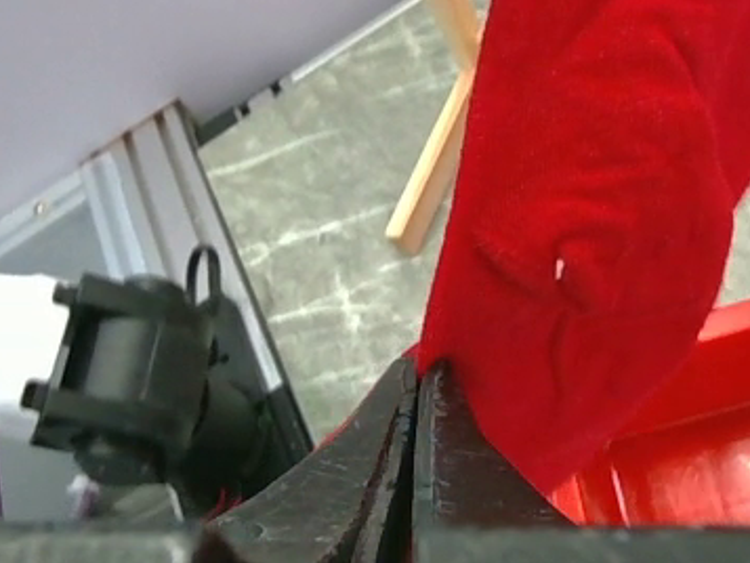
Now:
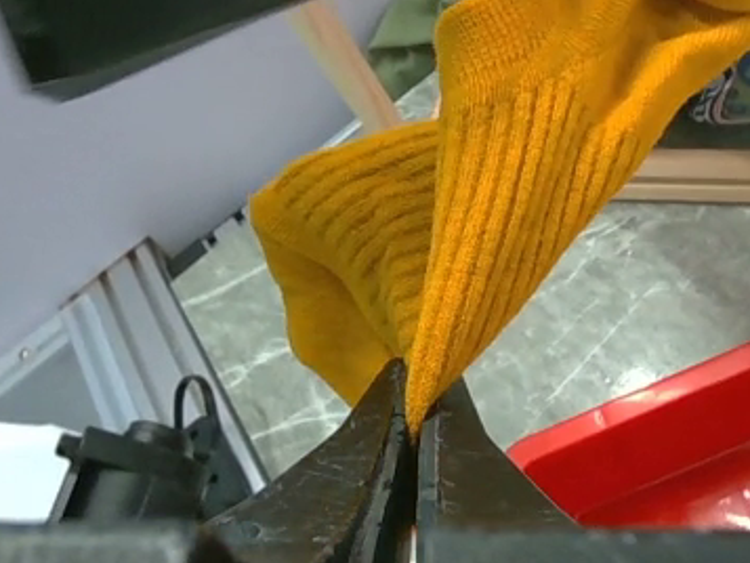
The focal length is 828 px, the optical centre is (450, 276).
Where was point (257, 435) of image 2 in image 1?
[273, 318]
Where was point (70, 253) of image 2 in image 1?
[94, 106]
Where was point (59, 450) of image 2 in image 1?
[56, 298]
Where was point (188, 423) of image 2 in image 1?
[200, 294]
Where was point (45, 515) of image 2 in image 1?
[44, 378]
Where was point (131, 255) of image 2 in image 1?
[158, 116]
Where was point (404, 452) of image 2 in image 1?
on the gripper
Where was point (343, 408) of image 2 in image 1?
[367, 300]
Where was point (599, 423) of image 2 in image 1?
hidden
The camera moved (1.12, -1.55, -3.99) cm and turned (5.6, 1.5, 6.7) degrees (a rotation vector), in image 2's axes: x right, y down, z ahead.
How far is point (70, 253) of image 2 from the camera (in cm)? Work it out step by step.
Match in image 1: (94, 106)
Lens distortion: small
With the camera's turn undone = (94, 106) rotated by (-5.6, -1.5, -6.7) degrees = (60, 231)
Parallax in y = 231 - 253 = -22 px
Pixels from centre = 231 - 276 = -45 px
Depth = (focal length × move down - pixels from centre × move ahead) / parallax = (828 × (-1.55) - (-45) × (-3.99)) / (-22) = (-1283.4 - 179.55) / (-22) = -1462.95 / (-22) = 66.5 cm
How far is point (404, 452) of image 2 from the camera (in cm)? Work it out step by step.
Match in image 1: it moves with the camera, so can't triangulate
Depth by eye ≈ 10.4 cm
